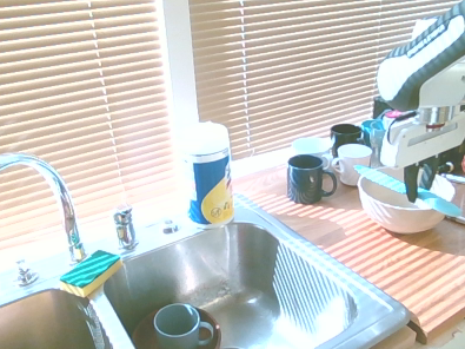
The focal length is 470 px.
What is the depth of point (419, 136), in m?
0.835
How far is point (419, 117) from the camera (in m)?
0.817
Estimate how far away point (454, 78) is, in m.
0.684
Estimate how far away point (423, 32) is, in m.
0.625
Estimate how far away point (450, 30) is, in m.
0.572
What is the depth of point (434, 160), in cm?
89.1
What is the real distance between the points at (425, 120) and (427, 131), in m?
0.037
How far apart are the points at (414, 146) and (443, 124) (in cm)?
6.4
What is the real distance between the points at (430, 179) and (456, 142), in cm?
8.6
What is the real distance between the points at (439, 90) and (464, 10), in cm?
16.3
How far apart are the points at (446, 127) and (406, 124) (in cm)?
10.2
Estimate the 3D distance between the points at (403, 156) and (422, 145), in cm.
4.8
